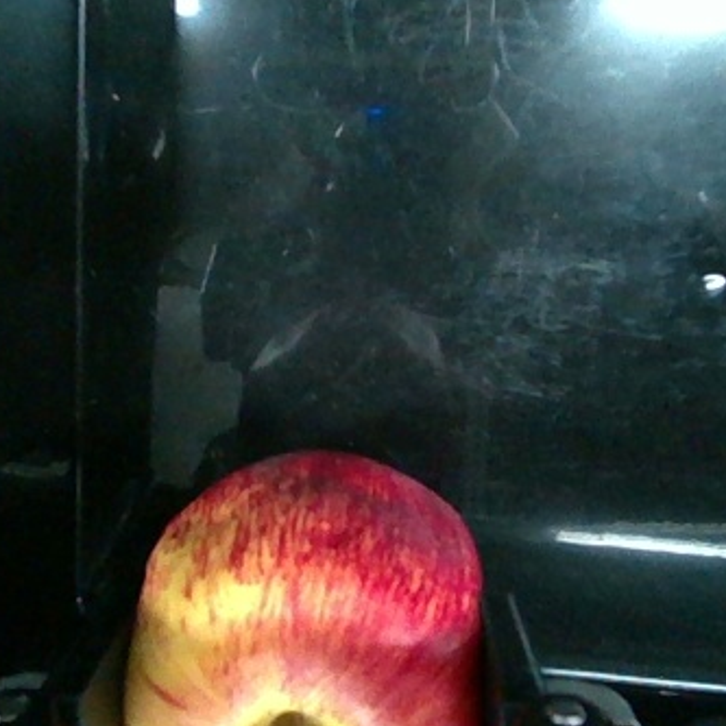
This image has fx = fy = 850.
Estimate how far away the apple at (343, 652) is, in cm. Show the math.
Physical span ≈ 5.7 cm
Edges: (129, 652), (482, 652)
Apparent span = 482 − 129 = 353 px
Depth = focal length × physical span ÷ apparent span = 850 × 5.7 ÷ 353 = 13.7 cm
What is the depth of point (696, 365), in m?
0.202
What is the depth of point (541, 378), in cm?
20.5
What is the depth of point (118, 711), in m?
0.147
